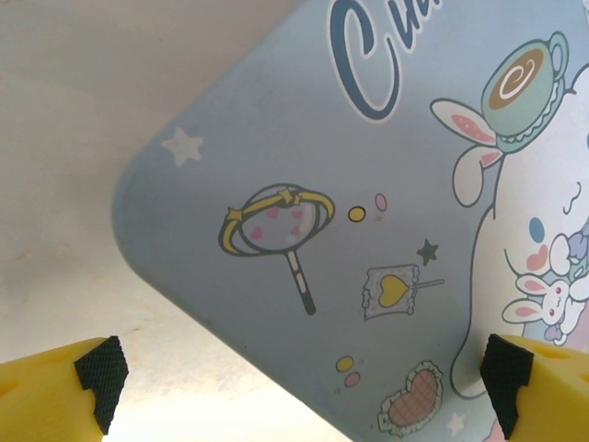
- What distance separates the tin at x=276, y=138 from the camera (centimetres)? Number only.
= 6.7
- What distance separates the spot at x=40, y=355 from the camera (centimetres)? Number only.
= 8.0
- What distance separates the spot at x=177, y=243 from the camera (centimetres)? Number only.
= 6.5
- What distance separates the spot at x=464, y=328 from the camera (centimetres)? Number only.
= 8.6
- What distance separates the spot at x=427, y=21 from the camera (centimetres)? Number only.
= 7.9
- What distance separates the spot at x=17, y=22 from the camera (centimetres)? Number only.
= 10.6
